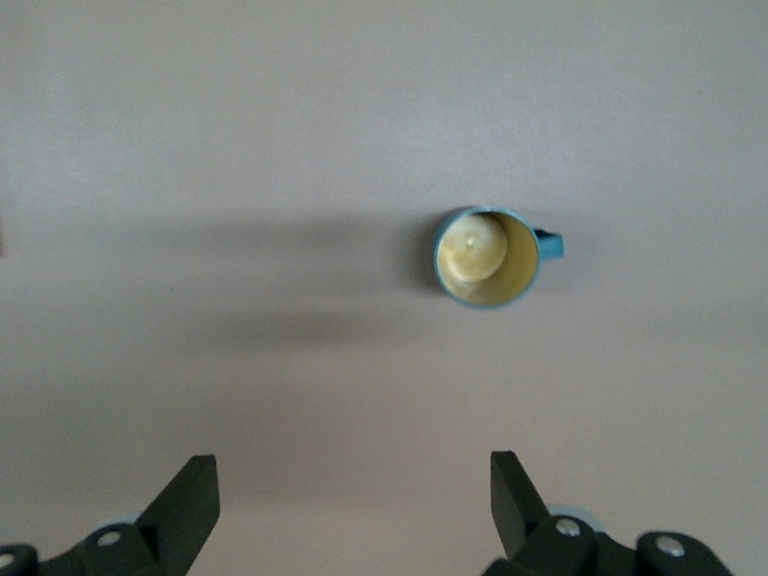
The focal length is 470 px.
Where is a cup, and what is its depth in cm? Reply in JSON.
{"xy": [489, 252], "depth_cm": 45.4}
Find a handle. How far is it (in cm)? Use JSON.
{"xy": [550, 240], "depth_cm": 40.1}
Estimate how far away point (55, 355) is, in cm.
49.8
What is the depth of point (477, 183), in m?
0.44
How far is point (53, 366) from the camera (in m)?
0.50
